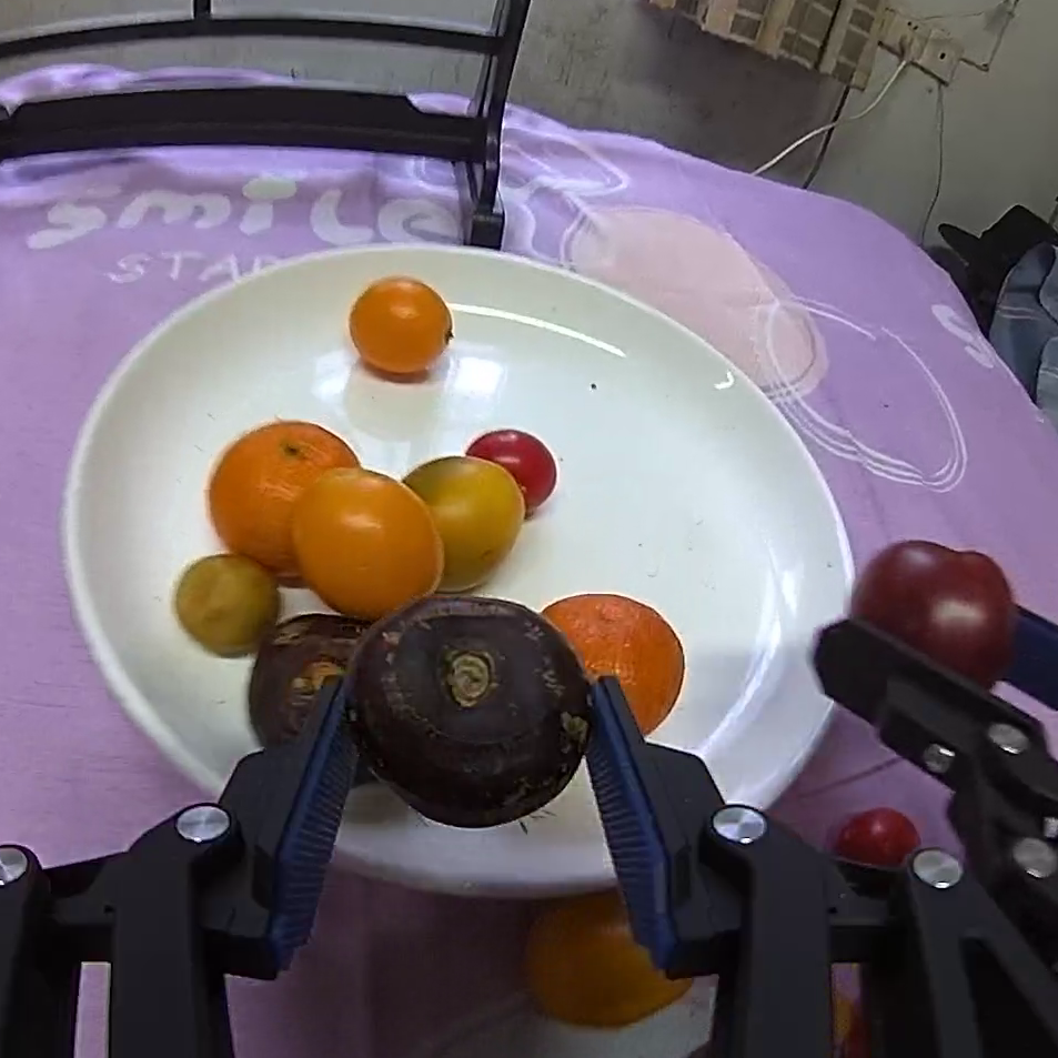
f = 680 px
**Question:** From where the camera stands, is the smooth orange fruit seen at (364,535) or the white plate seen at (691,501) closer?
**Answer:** Looks like the smooth orange fruit.

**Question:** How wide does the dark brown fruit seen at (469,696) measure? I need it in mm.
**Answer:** Around 40 mm, I'd say.

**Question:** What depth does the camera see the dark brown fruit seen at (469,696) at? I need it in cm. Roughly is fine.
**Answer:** Depth: 11 cm.

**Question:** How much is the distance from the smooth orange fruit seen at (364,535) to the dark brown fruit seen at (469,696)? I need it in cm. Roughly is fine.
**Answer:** Just about 6 cm.

